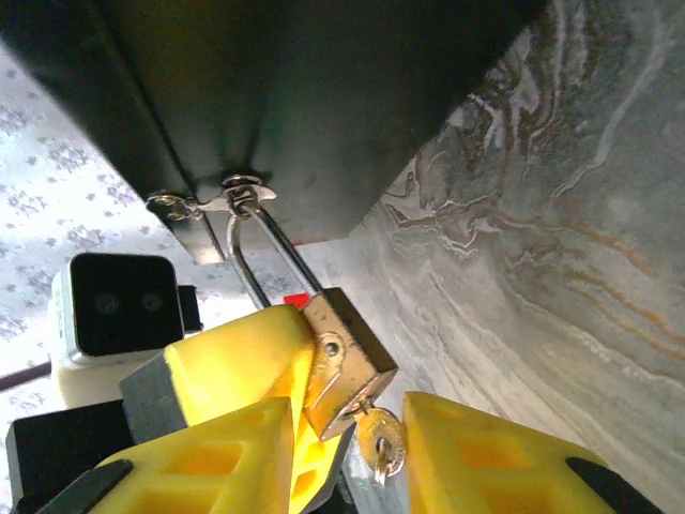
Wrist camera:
depth reading for the hanging padlock at <344, 359>: 0.097m
Euclidean the hanging padlock at <344, 359>–the key at <380, 446>: 0.022m
the point at <409, 148> observed depth: 0.127m
measured distance the point at <141, 275> to the point at <409, 148>: 0.124m
the key at <380, 446> depth from viewpoint: 0.098m
3D dist the point at <165, 187> to the point at <46, 119>: 0.626m
the point at <503, 186> z-depth: 0.092m
